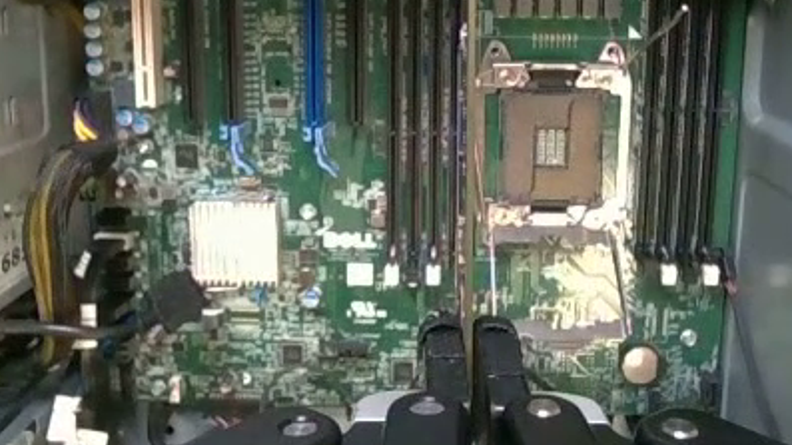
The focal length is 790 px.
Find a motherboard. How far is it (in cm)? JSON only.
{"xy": [405, 92], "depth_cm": 38.5}
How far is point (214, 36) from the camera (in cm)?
38.6
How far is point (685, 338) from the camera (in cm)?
39.9
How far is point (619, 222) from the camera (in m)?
0.39
